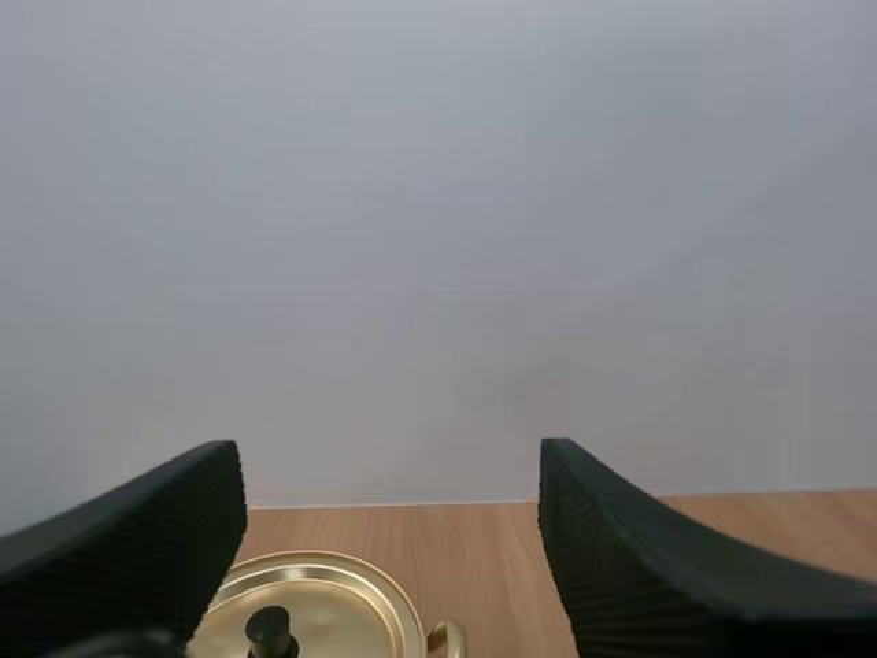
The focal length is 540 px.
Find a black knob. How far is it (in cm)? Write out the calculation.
Position in the image: (269, 634)
Edges: (245, 631), (289, 631)
Span in the image = 289 - 245 = 44 px
True span ≈ 2.2 cm
Depth = focal length × true span / span in the image = 540 × 2.2 / 44 = 27.0 cm
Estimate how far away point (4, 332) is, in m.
0.461
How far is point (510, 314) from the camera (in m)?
0.471
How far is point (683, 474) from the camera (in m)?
0.531
